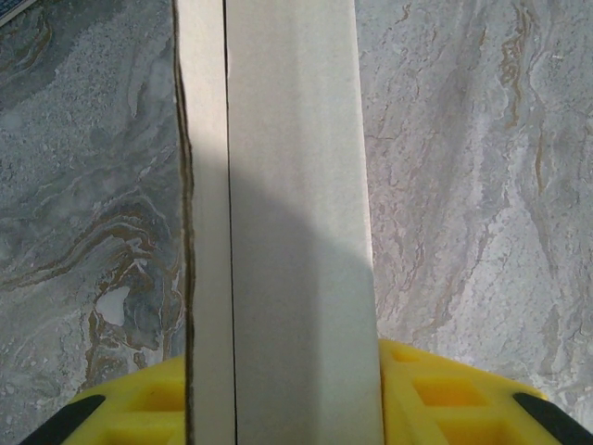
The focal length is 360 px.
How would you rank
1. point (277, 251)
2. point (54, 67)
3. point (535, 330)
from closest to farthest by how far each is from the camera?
1. point (277, 251)
2. point (535, 330)
3. point (54, 67)

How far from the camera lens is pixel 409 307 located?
0.196m

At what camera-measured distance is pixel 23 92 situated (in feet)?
0.710

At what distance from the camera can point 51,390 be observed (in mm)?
198

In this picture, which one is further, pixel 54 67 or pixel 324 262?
pixel 54 67

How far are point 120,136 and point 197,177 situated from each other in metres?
0.179

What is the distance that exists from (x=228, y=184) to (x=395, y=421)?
5.3 centimetres

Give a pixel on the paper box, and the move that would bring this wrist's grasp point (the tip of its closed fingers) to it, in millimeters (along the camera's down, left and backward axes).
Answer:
[296, 185], offset (-42, 2, 22)

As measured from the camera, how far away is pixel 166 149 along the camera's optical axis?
21.0 centimetres

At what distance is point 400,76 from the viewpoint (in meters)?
0.210

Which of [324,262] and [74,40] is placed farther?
[74,40]

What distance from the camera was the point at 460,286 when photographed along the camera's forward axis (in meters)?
0.197

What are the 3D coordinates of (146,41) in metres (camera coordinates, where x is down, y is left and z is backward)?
(-0.110, 0.093, -0.217)

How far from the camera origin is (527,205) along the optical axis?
200 millimetres

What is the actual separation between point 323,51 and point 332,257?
4.2 centimetres

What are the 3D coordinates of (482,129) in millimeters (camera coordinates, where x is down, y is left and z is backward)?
(-53, -103, -205)

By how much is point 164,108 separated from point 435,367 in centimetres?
20.0

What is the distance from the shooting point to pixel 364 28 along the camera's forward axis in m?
0.213
